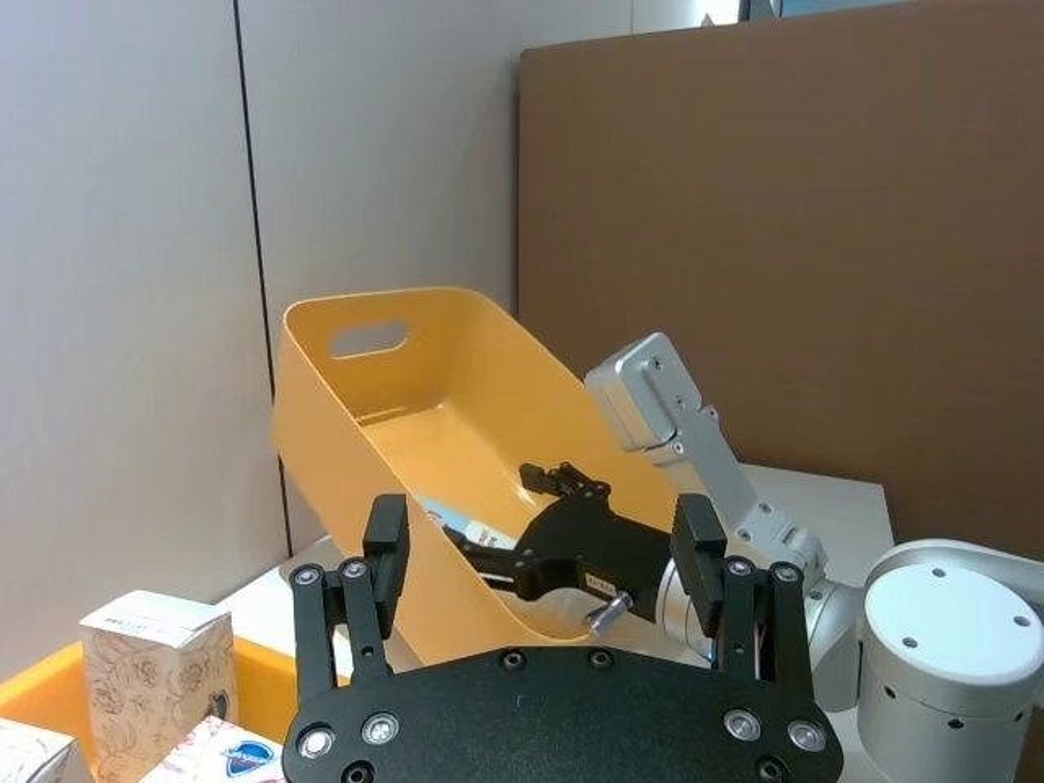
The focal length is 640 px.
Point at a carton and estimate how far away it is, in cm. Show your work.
Pixel: (155, 661)
Opposite edges: (87, 691), (234, 677)
Size in the image = √((234 − 87)² + (691 − 677)²) = 148 px
Physical size ≈ 7.2 cm
Distance from the camera = focal length × physical size / size in the image = 640 × 7.2 / 148 = 31.1 cm
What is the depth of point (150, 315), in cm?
43.1
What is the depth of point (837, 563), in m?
0.599
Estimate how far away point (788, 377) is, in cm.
76.9
